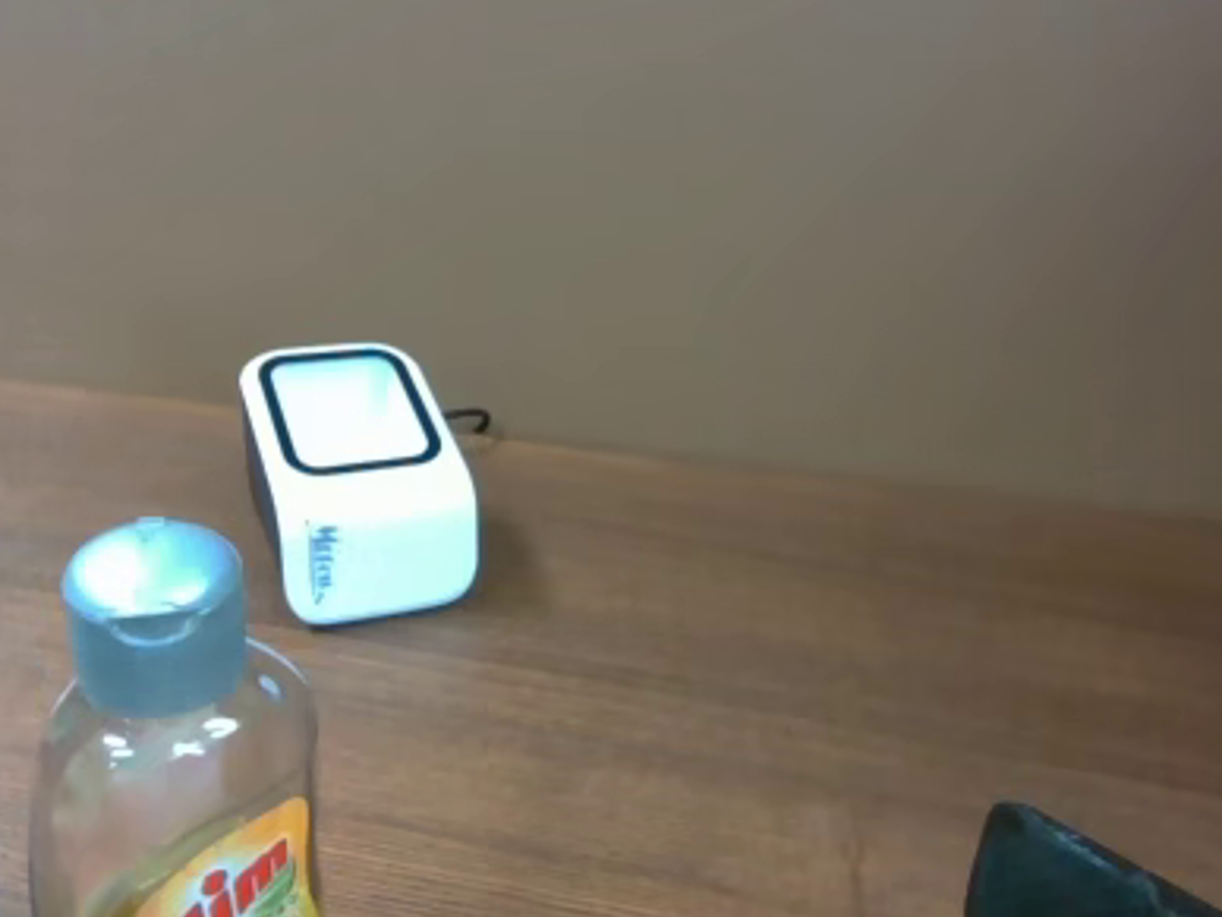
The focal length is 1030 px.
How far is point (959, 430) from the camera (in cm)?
59.0
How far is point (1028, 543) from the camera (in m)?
0.549
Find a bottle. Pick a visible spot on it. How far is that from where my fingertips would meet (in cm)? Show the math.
Where the fingertips would meet: pixel (475, 853), depth ≈ 9.5 cm
Bottle: pixel (168, 842), depth ≈ 18.8 cm
Forward = object depth - fingertip depth = 18.8 - 9.5 = 9.3 cm
Right of the fingertips ≈ -5.7 cm
Down from the fingertips ≈ 3.3 cm
Straight-line distance = √(forward² + right² + down²) = √(9.3² + (-5.7)² + 3.3²) = 11.4 cm
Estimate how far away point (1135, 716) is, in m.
0.419
